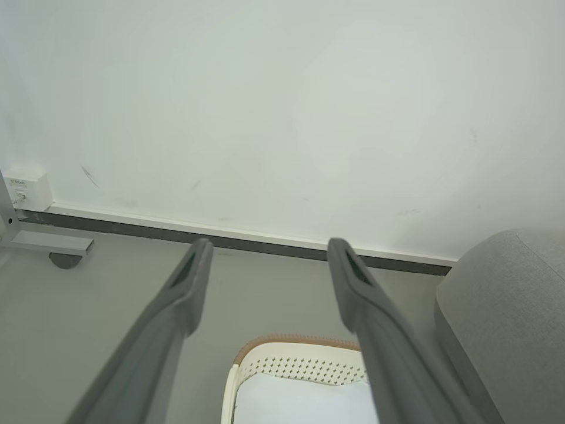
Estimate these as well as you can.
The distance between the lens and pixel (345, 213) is 793 mm.
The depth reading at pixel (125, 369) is 57 mm.
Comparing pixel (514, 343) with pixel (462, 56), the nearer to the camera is pixel (514, 343).
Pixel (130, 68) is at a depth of 571 mm.
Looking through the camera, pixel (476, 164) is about 738 mm away.
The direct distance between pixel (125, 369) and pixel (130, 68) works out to 671 mm.
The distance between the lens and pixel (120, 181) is 698 mm.
